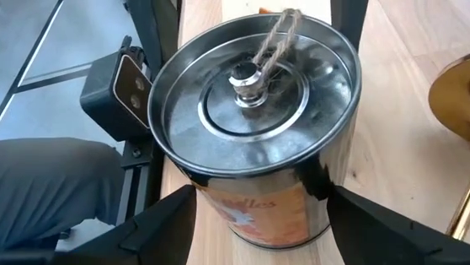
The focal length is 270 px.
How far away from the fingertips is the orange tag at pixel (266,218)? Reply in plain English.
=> The Euclidean distance from the gripper fingertips to the orange tag at pixel (266,218) is 0.8 cm.
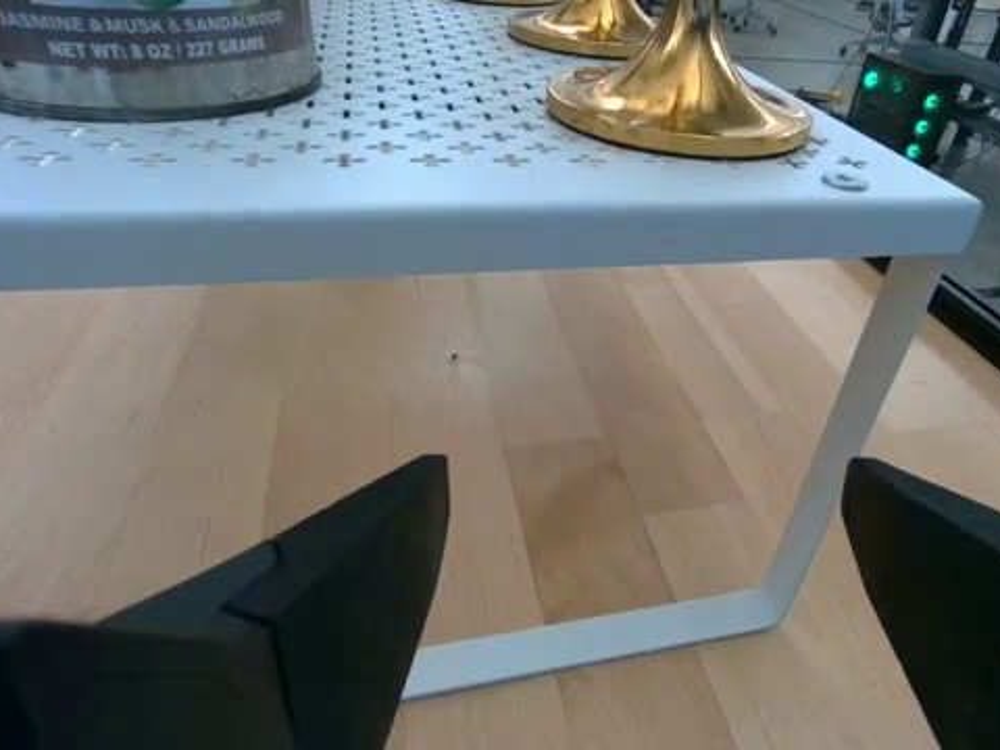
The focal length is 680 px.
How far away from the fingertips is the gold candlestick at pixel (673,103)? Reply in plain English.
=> The Euclidean distance from the gripper fingertips to the gold candlestick at pixel (673,103) is 8.7 cm.
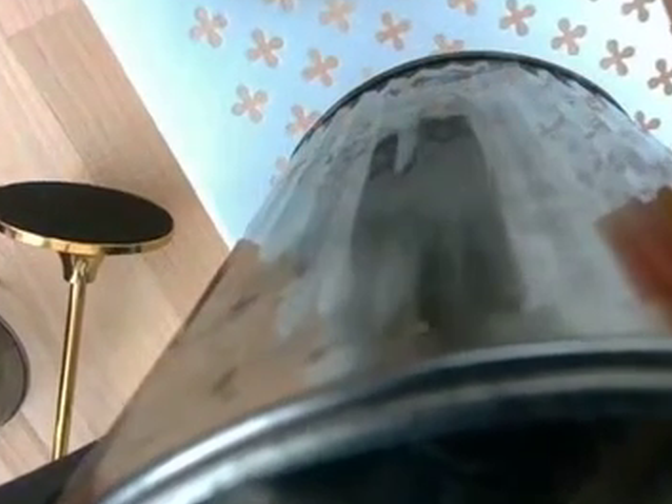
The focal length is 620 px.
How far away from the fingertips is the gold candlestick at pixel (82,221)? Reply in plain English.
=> The Euclidean distance from the gripper fingertips to the gold candlestick at pixel (82,221) is 19.5 cm.
